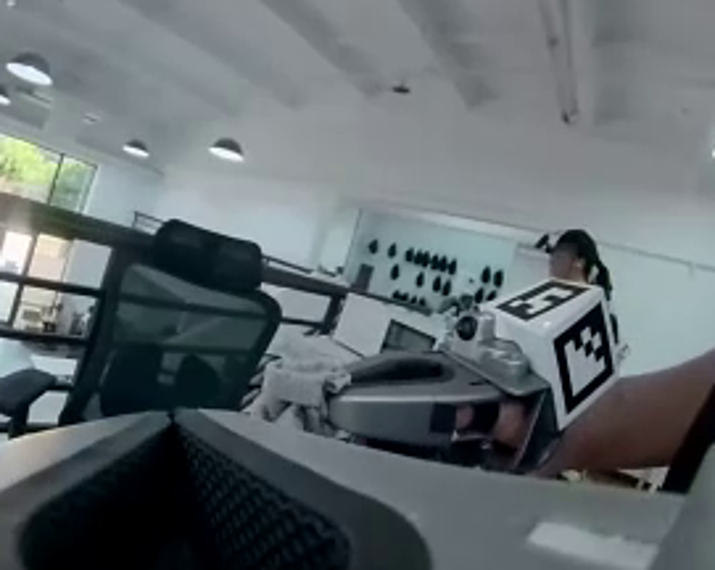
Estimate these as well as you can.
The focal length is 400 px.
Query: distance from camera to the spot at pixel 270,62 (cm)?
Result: 471 centimeters.
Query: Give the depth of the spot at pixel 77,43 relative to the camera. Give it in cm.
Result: 387 centimeters.
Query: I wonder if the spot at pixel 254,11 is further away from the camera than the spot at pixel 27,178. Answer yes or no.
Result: No.
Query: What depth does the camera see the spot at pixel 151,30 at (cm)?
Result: 379 centimeters.
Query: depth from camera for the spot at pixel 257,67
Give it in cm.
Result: 484 centimeters.
